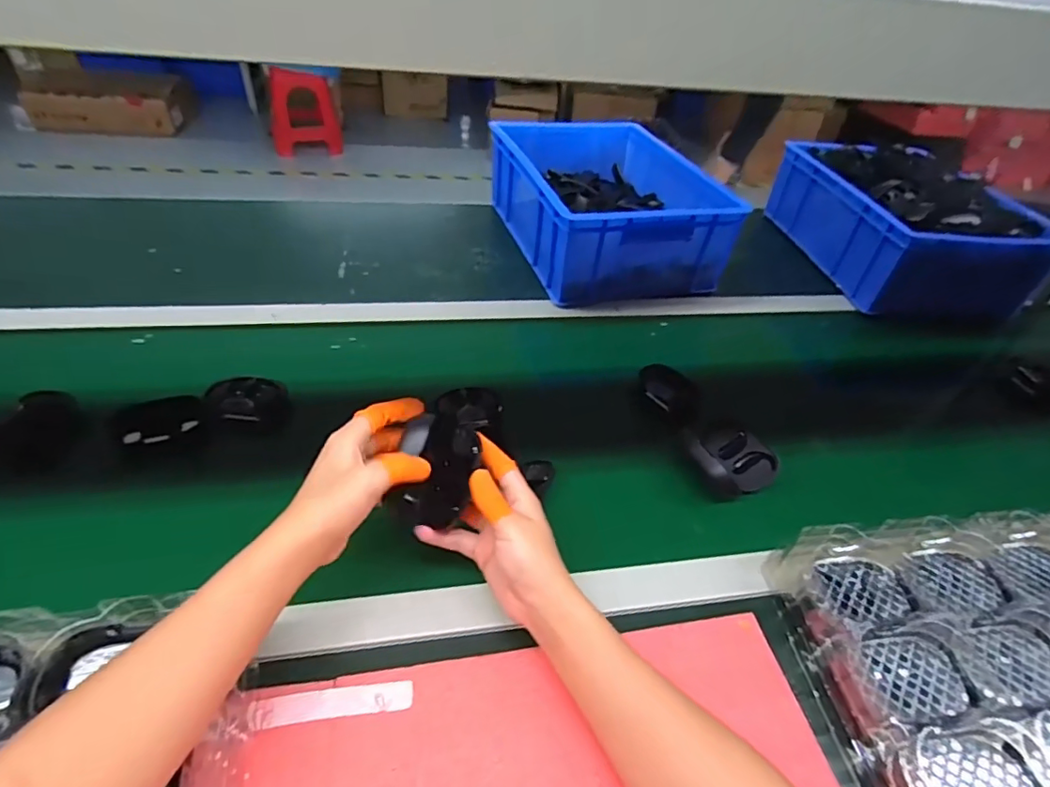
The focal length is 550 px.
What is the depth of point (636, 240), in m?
0.88
